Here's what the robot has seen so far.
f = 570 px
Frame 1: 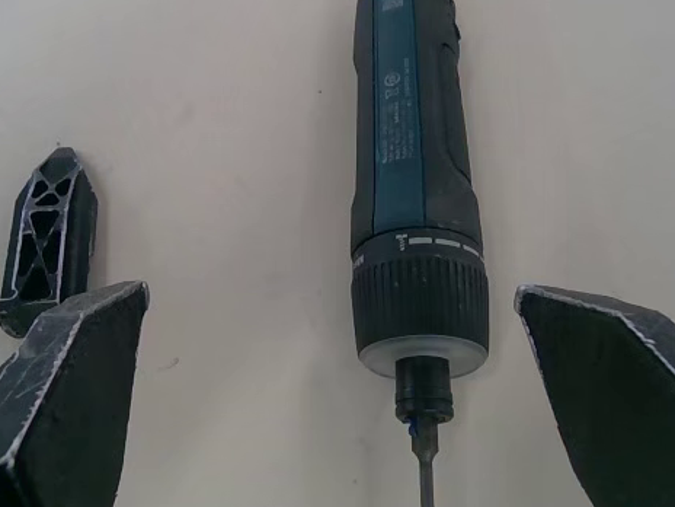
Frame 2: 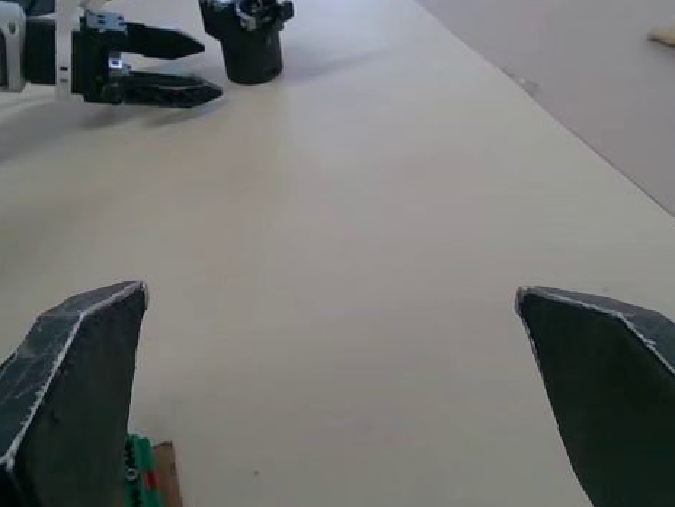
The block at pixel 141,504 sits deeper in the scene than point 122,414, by five inches.
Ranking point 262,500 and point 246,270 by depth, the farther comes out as point 246,270.
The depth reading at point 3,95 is eighteen inches.
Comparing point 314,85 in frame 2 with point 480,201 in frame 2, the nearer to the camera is point 480,201 in frame 2.
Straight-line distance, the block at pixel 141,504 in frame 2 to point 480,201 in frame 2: nine inches.
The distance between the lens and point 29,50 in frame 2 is fifteen inches.
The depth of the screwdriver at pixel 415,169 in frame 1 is seven inches.
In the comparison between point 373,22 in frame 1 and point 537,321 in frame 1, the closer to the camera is point 537,321 in frame 1.
